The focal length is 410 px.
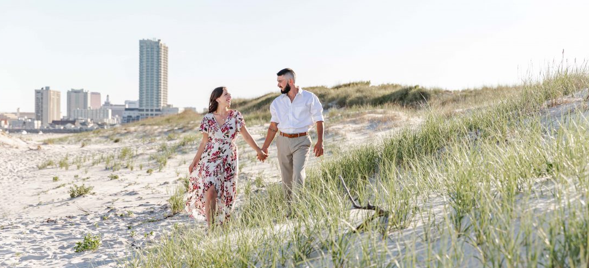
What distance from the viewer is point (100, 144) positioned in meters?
23.9

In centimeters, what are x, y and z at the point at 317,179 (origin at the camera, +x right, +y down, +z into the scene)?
(32, 63, 575)

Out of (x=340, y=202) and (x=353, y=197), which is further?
(x=353, y=197)

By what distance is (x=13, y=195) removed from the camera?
1004cm

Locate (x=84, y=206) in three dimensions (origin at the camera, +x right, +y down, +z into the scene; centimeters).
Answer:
(-410, 142, 804)

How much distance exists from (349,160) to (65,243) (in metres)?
4.32

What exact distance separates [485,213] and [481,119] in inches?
171

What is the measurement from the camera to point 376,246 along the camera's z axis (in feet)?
8.45

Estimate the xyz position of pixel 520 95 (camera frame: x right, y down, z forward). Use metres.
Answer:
(4.04, -0.69, 7.37)

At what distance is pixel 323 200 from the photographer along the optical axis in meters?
3.66

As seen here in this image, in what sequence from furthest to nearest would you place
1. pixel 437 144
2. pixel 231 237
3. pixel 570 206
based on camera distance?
pixel 437 144 → pixel 231 237 → pixel 570 206

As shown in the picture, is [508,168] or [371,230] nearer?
[371,230]

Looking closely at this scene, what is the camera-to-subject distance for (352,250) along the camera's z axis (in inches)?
104

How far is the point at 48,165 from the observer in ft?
48.7

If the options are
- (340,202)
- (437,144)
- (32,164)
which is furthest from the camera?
(32,164)

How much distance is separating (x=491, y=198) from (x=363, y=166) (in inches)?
135

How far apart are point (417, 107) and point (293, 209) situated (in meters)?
17.6

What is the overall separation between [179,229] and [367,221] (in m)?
3.38

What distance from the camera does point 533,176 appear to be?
3.26 metres

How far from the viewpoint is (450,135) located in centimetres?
617

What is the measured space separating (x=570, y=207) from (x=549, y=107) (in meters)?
5.30

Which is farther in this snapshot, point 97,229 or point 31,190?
point 31,190

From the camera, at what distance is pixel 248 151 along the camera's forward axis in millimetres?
13614
